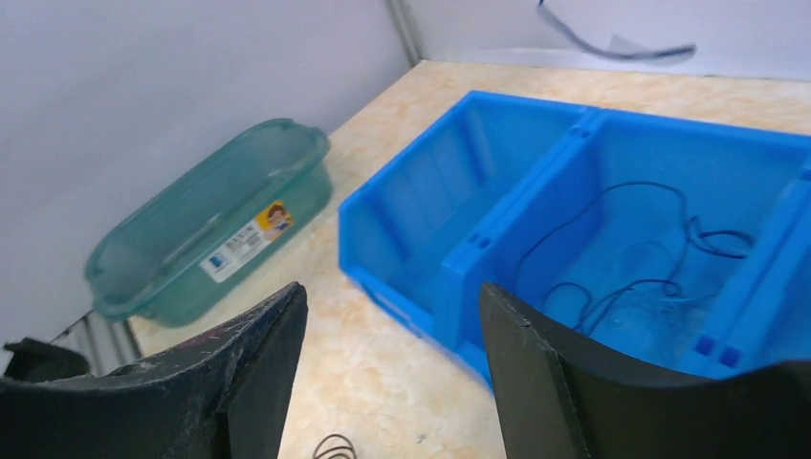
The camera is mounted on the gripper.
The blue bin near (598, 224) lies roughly 31.1 cm from the fingertips.
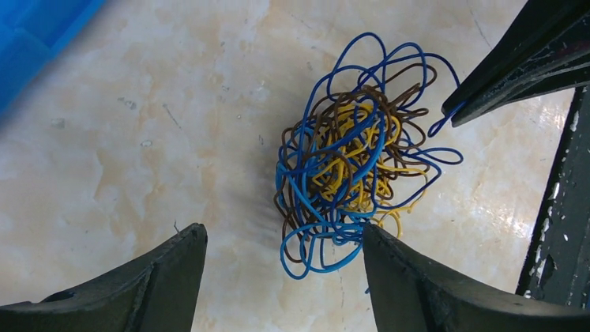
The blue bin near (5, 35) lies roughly 13.9 cm from the fingertips.
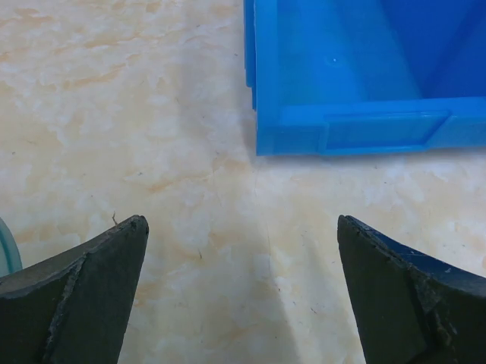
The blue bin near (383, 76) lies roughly 20.7 cm from the fingertips.
